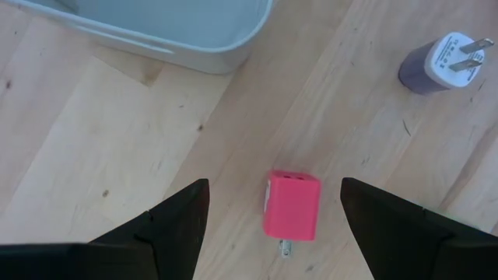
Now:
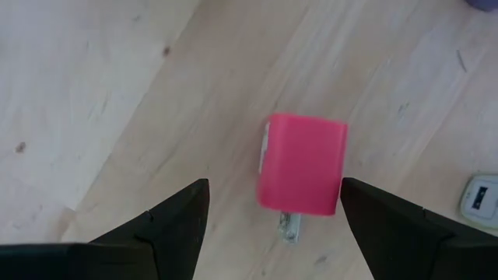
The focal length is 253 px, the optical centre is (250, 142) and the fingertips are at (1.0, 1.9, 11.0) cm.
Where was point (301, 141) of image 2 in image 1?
[290, 194]
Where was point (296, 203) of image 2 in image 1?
[288, 232]
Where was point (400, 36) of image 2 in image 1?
[361, 112]
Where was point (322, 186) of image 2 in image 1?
[305, 221]
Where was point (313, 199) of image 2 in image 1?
[300, 229]
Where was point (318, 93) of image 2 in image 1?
[304, 153]
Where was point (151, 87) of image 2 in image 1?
[190, 152]
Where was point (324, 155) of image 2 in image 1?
[305, 202]
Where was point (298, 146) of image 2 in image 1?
[288, 197]
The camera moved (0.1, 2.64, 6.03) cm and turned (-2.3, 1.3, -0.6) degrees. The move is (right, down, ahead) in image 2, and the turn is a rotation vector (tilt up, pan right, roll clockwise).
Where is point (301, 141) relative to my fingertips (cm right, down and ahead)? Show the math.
Match in image 1: (290, 194)
Lens distortion: small
With the camera's turn undone = (290, 194) rotated by (2.3, -1.3, 0.6) degrees = (283, 184)
Shift in y = 184 - 141 = 43 px
Pixels from centre = 184 - 142 = 42 px
Depth = (focal length * move down - pixels from centre * move ahead) / shift = (253 * 2.64 - 42 * 6.03) / 43 = (667.92 - 253.26) / 43 = 414.66 / 43 = 9.6 cm
Right of the camera = (x - centre x) * depth / focal length = (301 - 250) * 9.6 / 253 = 1.9 cm
Down from the camera = (y - centre y) * depth / focal length = (141 - 142) * 9.6 / 253 = 0.0 cm
From the fingertips = (right, down, depth) - fingertips = (1.9, 0.0, 9.6) - (1.0, 1.9, 11.0) = (0.9, -1.9, -1.4) cm
Between the fingers? no
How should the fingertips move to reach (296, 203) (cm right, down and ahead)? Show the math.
Match in image 1: (288, 232)
Lens distortion: small
With the camera's turn undone = (288, 232) rotated by (2.3, -1.3, 0.6) degrees = (281, 221)
Shift in y = 221 - 203 = 18 px
Pixels from centre = 221 - 142 = 79 px
Depth = (focal length * move down - pixels from centre * move ahead) / shift = (253 * 2.64 - 79 * 6.03) / 18 = (667.92 - 476.37) / 18 = 191.55 / 18 = 10.6 cm
Right of the camera = (x - centre x) * depth / focal length = (296 - 250) * 10.6 / 253 = 1.9 cm
Down from the camera = (y - centre y) * depth / focal length = (203 - 142) * 10.6 / 253 = 2.6 cm
From the fingertips = (right, down, depth) - fingertips = (1.9, 2.6, 10.6) - (1.0, 1.9, 11.0) = (0.9, 0.7, -0.4) cm
Between the fingers? yes
